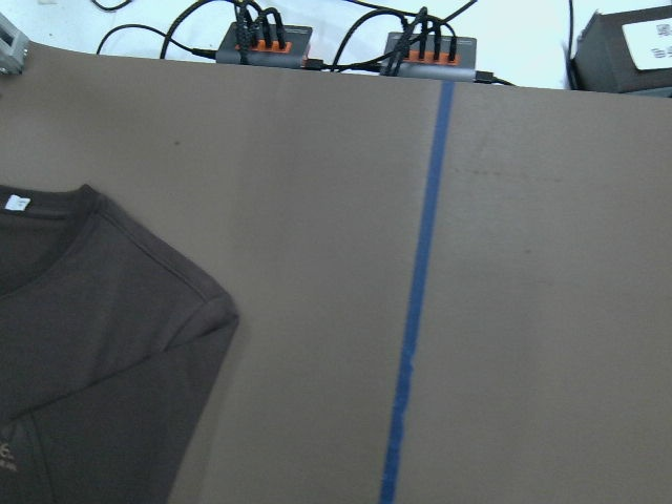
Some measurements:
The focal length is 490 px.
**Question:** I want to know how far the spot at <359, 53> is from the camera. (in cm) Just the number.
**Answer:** 50.8

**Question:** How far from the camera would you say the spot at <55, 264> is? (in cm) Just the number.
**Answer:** 39.4

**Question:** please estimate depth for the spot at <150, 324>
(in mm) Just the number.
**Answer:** 371

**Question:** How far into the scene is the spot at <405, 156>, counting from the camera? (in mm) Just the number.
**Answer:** 387

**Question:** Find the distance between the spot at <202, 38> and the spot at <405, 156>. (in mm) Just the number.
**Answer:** 316

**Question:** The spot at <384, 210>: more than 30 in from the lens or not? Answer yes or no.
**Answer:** No.

